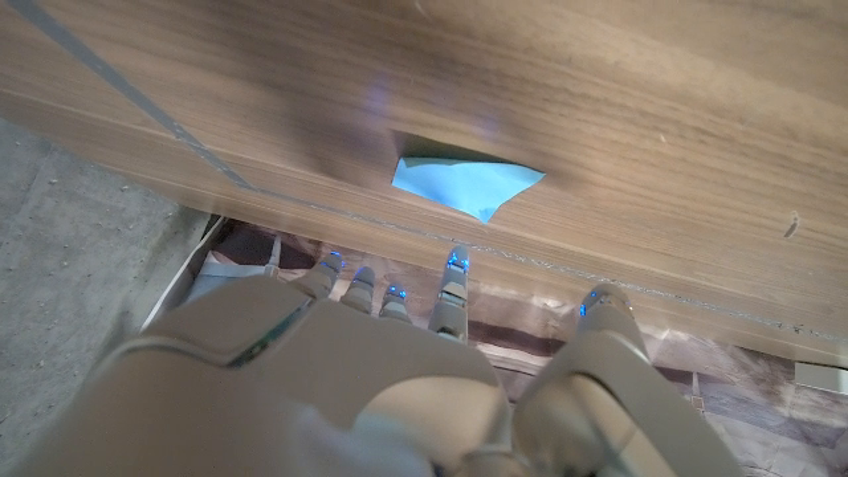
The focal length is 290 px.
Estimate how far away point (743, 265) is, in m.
0.213
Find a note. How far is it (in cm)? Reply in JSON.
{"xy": [467, 183], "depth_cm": 18.0}
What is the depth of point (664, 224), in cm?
18.0
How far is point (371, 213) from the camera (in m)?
0.305
